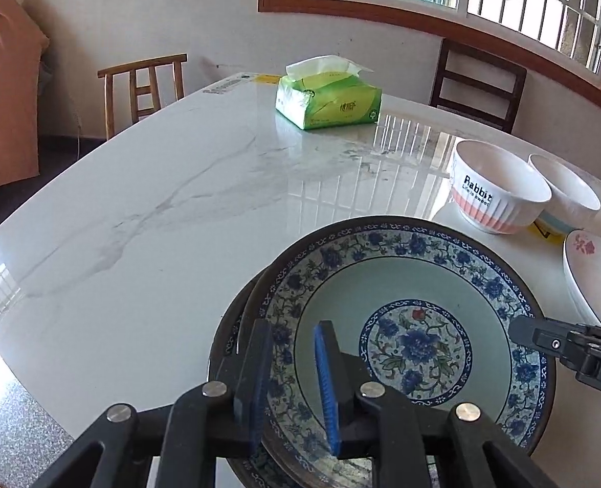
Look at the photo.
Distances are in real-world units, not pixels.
how far between pixel (398,320) and pixel (91,447)
Tell me briefly. Looks like 0.172 metres.
how far between pixel (22,241) and pixel (294,253)
Tell me briefly. Looks like 0.284 metres.
how far between pixel (269,150) and pixel (206,217)
Tell me briefly. Looks like 0.137 metres.
Is pixel (365,93) nearer to the camera than pixel (22,241), or the other way round? Answer in a sentence. It looks like pixel (22,241) is nearer.
i need the depth for pixel (269,150)
Tell me briefly. Estimated at 0.362 metres.
From where this photo was taken, how far away is pixel (91,447)? Tell me briefly. Approximately 0.049 metres.
